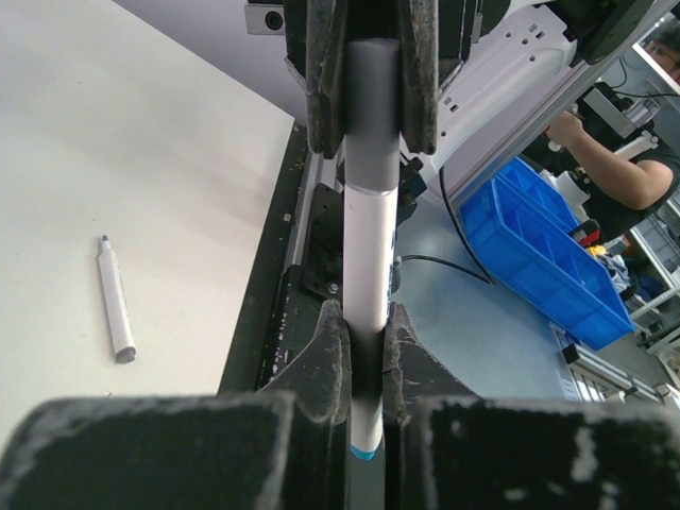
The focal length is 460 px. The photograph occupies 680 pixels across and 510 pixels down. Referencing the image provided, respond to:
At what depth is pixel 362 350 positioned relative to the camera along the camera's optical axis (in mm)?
99

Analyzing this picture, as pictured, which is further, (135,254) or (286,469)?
(135,254)

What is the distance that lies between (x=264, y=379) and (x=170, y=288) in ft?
0.358

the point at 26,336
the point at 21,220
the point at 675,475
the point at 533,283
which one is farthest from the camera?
the point at 533,283

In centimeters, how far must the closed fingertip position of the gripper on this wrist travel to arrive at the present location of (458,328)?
48.7

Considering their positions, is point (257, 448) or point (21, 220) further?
point (21, 220)

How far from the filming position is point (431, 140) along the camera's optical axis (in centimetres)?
8.5

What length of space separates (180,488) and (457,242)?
78.5 cm

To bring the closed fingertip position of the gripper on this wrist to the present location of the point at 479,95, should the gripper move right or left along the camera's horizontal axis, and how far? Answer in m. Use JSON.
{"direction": "right", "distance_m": 0.126}

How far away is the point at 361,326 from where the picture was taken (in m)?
0.113

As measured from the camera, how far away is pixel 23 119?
41.6cm

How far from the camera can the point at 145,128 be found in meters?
0.502

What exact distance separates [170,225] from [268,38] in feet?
1.281

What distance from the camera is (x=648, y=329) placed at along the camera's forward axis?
3.819m

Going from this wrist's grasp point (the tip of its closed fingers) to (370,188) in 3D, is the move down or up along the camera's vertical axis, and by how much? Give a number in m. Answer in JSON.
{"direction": "up", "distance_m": 0.034}

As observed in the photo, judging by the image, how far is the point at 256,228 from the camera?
50.4cm

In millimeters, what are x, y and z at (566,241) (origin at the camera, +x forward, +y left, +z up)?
(908, -469, 27)

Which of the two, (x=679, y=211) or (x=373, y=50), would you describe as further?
(x=679, y=211)

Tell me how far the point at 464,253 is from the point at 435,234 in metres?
0.067

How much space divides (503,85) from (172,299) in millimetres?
359

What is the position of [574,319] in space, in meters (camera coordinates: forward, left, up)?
(0.793, -0.424, -0.117)

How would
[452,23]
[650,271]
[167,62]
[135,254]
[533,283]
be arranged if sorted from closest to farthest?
1. [452,23]
2. [135,254]
3. [167,62]
4. [533,283]
5. [650,271]

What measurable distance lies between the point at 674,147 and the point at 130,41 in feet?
3.528

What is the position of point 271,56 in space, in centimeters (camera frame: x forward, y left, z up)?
(70.1, 10.3, 30.0)

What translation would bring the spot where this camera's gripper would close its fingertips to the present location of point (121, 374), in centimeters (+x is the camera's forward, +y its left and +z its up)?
(17.4, 15.9, -6.4)

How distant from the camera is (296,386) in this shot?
0.081m

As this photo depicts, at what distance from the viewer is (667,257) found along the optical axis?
389.4cm
